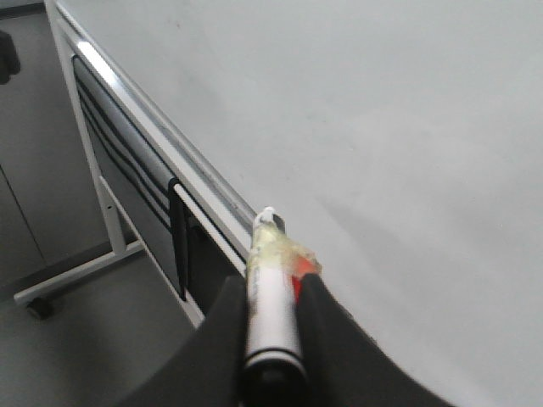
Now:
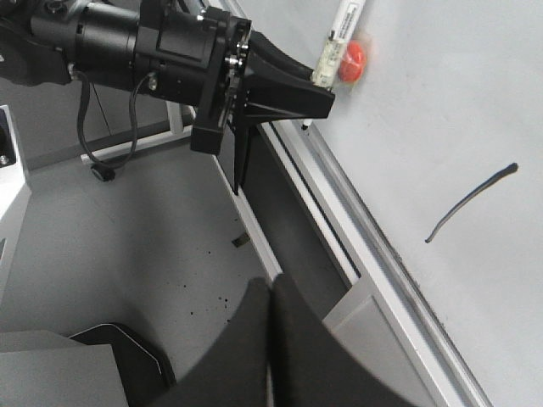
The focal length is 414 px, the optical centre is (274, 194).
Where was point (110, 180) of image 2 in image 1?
[49, 316]
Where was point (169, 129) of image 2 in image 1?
[111, 250]
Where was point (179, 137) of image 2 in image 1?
[123, 257]
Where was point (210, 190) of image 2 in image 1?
[162, 306]
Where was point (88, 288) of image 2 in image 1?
out of view
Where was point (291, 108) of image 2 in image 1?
moved
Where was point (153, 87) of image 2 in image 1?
moved
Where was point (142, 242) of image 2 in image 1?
[89, 381]
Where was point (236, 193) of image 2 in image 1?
[184, 298]
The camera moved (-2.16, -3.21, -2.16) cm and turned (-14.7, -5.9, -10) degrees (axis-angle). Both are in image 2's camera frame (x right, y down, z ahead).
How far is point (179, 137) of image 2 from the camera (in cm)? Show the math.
In image 1: (123, 257)
Lens distortion: small
Without the rotation = (123, 257) rotated by (14.7, 5.9, 10) degrees = (170, 128)
Disparity in x = 170 − 179 = -9 px, too small to triangulate
Depth ≈ 135.2 cm
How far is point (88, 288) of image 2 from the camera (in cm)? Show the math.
In image 1: out of view, so can't triangulate
Depth ≈ 113.1 cm
